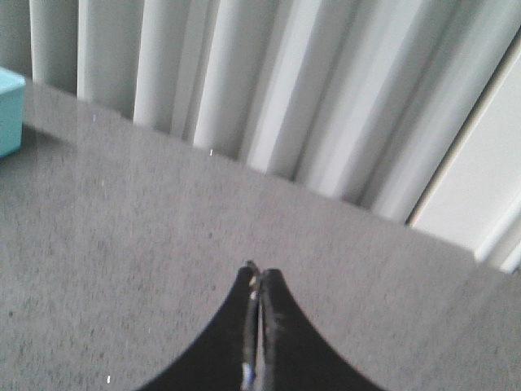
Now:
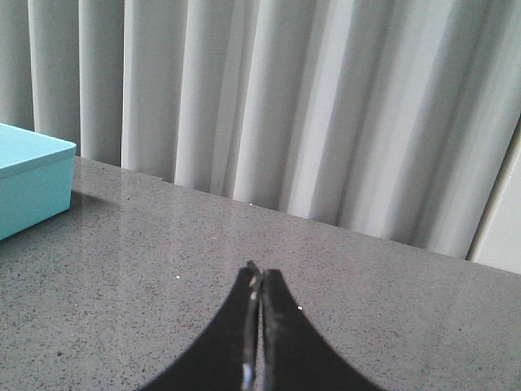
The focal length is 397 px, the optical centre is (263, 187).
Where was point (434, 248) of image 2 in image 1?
[380, 208]
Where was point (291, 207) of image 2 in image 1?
[251, 155]
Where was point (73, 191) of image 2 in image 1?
[25, 126]
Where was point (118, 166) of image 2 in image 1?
[74, 95]
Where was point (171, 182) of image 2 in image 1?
[130, 119]
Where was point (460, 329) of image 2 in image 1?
[384, 295]
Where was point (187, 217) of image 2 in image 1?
[145, 164]
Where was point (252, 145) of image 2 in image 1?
[217, 93]
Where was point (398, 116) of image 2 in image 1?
[365, 84]
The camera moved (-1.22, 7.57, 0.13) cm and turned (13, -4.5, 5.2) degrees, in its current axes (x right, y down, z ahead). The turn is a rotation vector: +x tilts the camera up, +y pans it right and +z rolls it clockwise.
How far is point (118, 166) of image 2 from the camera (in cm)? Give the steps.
Same point in image 1: (74, 95)
Lens distortion: small
Without the rotation = (74, 95) rotated by (-13, 4.5, -5.2) degrees = (111, 203)
Parallax in y = 203 - 166 = 37 px
Pixels from centre = 203 - 187 = 16 px
Depth = (focal length × move down - pixels from centre × move ahead) / parallax = (397 × 7.57 - 16 × 0.13) / 37 = (3005.29 - 2.08) / 37 = 3003.21 / 37 = 81.2 cm
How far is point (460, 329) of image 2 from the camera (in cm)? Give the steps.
Same point in image 1: (384, 295)
Lens distortion: small
Without the rotation = (384, 295) rotated by (-13, 4.5, -5.2) degrees = (447, 390)
Parallax in y = 390 - 329 = 61 px
Pixels from centre = 390 - 187 = 203 px
Depth = (focal length × move down - pixels from centre × move ahead) / parallax = (397 × 7.57 - 203 × 0.13) / 61 = (3005.29 - 26.39) / 61 = 2978.9 / 61 = 48.8 cm
